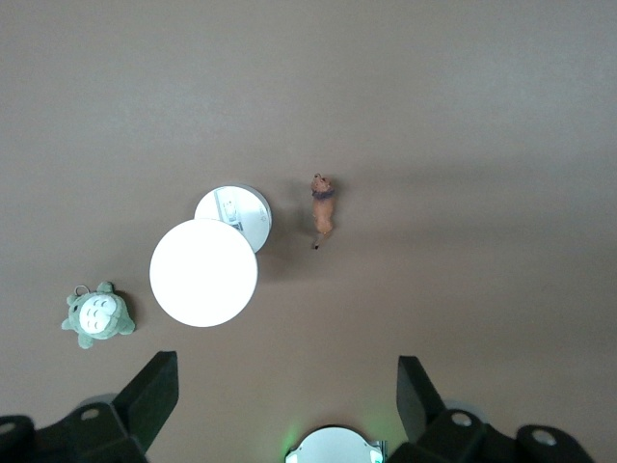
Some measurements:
Q: how far forward must the claw go to be level with the small orange-brown lion statue
(in cm)
A: 37.3
Q: From the jaws, how far left or right is the small orange-brown lion statue in cm? Use signs: + is right.
A: +2.5
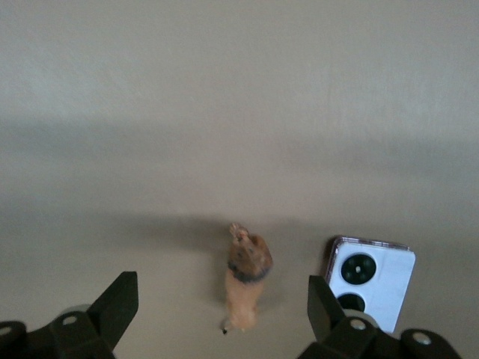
Q: how far forward must the claw go to be level with the phone
(in cm)
A: 9.5
Q: From the jaws, how far left or right is the phone in cm? Count right as positive.
A: +12.5
